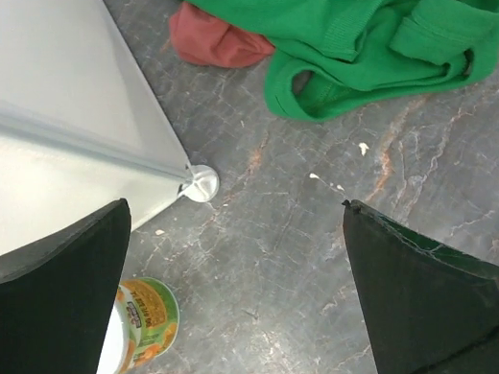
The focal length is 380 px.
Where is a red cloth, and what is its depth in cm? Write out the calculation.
Position in the image: (204, 40)
Edge pixels: (209, 64), (227, 23)
Size in the image = √((227 - 209)² + (64 - 23)²) = 45 px
True size ≈ 4.0 cm
Distance from the camera = focal length × true size / size in the image = 380 × 4.0 / 45 = 33.8 cm
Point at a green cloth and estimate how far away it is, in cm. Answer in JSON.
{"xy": [388, 18], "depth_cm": 28.6}
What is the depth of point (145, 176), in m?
0.278
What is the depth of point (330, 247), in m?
0.309
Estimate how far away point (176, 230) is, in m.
0.364
